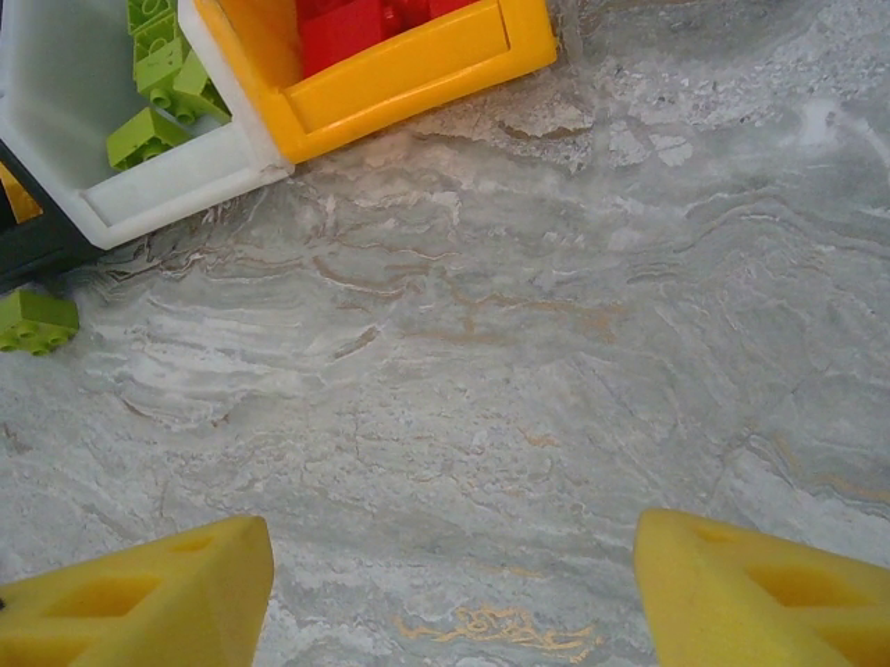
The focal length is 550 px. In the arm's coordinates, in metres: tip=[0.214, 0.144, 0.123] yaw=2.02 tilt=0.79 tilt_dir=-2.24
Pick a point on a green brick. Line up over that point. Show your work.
Green brick: pixel (38, 323)
Going straight down, the gripper lands at: (580, 504)
Error right in the image ≈ -0.278 m
Error up in the image ≈ 0.095 m
Image right, in the arm's axes = (cos(yaw), sin(yaw)) = (cos(2.02), sin(2.02)) = (-0.434, 0.901)
Image up, in the arm's axes = (-sin(yaw), cos(yaw)) = (-0.901, -0.434)
Move = error right * image right + error up * image up = -0.278 * (-0.434, 0.901) + 0.095 * (-0.901, -0.434) = (0.035, -0.292) m
New position = tip + move = (0.214, 0.144) + (0.035, -0.292) = (0.249, -0.148) m
Length of the move = sqrt(0.035^2 + (-0.292)^2) = 0.294 m
Lined up before moving (within 0.02 m)? 0.294 >= 0.02, so no
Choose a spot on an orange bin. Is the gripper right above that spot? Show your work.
Orange bin: pixel (490, 42)
Going straight down, the gripper lands at: (580, 504)
Error right in the image ≈ -0.010 m
Error up in the image ≈ 0.163 m
Image right, in the arm's axes = (cos(yaw), sin(yaw)) = (cos(2.02), sin(2.02)) = (-0.434, 0.901)
Image up, in the arm's axes = (-sin(yaw), cos(yaw)) = (-0.901, -0.434)
Move = error right * image right + error up * image up = -0.010 * (-0.434, 0.901) + 0.163 * (-0.901, -0.434) = (-0.143, -0.080) m
New position = tip + move = (0.214, 0.144) + (-0.143, -0.080) = (0.071, 0.064) m
Length of the move = sqrt((-0.143)^2 + (-0.080)^2) = 0.164 m
Lined up (within 0.02 m)? 0.164 >= 0.02, so no
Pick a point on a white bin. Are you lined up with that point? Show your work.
White bin: pixel (70, 93)
Going straight down, the gripper lands at: (580, 504)
Error right in the image ≈ -0.238 m
Error up in the image ≈ 0.209 m
Image right, in the arm's axes = (cos(yaw), sin(yaw)) = (cos(2.02), sin(2.02)) = (-0.434, 0.901)
Image up, in the arm's axes = (-sin(yaw), cos(yaw)) = (-0.901, -0.434)
Move = error right * image right + error up * image up = -0.238 * (-0.434, 0.901) + 0.209 * (-0.901, -0.434) = (-0.085, -0.305) m
New position = tip + move = (0.214, 0.144) + (-0.085, -0.305) = (0.129, -0.161) m
Length of the move = sqrt((-0.085)^2 + (-0.305)^2) = 0.317 m
Lined up (within 0.02 m)? 0.317 >= 0.02, so no
